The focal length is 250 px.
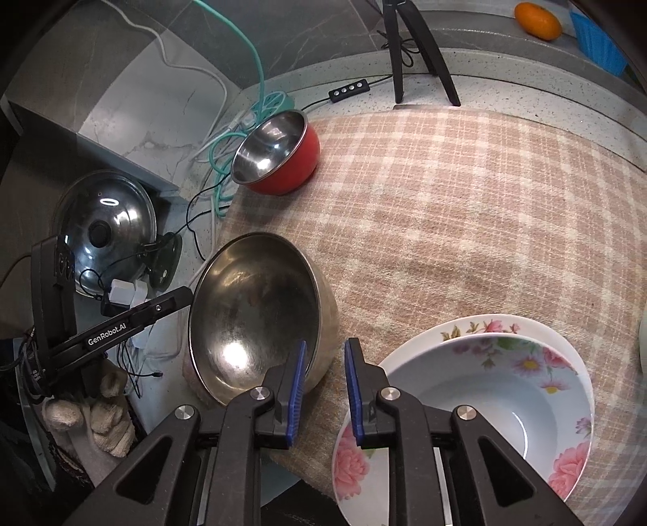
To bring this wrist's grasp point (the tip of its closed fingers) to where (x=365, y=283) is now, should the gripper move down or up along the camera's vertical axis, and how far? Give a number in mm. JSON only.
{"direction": "up", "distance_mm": 35}

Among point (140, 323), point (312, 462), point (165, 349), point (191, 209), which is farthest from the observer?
point (191, 209)

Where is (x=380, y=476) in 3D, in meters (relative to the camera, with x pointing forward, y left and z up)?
(0.132, -0.039, -0.137)

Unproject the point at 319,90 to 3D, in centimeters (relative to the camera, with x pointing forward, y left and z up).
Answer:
(37.7, 1.0, 36.5)

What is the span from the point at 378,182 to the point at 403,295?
0.114 metres

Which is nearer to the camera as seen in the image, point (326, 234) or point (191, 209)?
point (326, 234)

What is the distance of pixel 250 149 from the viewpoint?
0.909ft

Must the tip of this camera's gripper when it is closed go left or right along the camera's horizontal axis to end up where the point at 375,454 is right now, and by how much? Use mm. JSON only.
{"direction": "right", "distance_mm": 33}

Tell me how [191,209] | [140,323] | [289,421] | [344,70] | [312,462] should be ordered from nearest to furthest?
[289,421] → [140,323] → [312,462] → [344,70] → [191,209]

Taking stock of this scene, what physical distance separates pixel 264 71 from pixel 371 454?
636 millimetres

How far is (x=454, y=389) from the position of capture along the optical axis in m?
0.131

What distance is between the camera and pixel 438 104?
251mm

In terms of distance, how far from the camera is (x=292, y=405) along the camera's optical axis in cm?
7.6

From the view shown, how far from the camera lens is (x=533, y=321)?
0.389 ft

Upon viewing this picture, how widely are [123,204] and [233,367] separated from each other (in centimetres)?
54.2

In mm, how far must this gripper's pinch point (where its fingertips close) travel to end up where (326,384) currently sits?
96

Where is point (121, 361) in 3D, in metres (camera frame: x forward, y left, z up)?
(0.454, 0.516, -0.205)

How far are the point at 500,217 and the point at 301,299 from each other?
0.179 m

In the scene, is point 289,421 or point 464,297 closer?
point 289,421

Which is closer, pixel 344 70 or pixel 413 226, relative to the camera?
pixel 413 226

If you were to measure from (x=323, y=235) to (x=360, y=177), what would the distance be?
0.240 ft

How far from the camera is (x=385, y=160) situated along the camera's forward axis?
0.233m

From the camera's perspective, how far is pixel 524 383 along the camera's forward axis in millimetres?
104

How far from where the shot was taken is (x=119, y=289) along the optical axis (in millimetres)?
374

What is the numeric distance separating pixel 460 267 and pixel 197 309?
224 millimetres

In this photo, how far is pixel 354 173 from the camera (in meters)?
0.246

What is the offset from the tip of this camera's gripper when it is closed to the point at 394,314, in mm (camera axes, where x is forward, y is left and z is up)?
(66, -56, 9)
